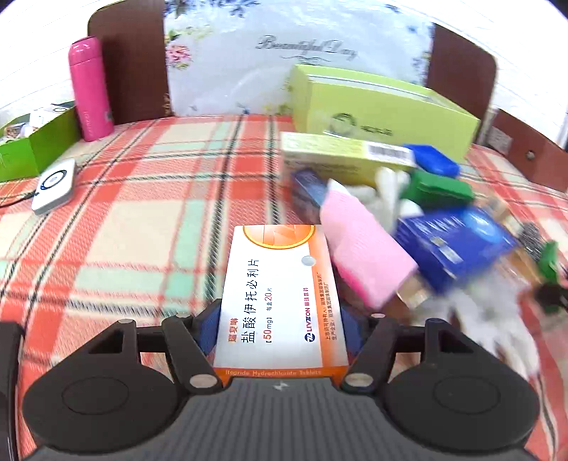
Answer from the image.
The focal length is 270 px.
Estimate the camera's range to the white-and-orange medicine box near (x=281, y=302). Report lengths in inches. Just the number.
5.2

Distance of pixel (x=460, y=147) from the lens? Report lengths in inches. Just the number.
12.9

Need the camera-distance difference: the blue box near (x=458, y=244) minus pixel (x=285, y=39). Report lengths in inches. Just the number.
-7.9

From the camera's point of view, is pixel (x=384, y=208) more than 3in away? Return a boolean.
true

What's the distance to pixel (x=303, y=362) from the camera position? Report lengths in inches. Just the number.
4.2

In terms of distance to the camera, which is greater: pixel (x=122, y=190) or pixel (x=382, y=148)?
pixel (x=122, y=190)

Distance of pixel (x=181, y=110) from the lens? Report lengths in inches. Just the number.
16.4

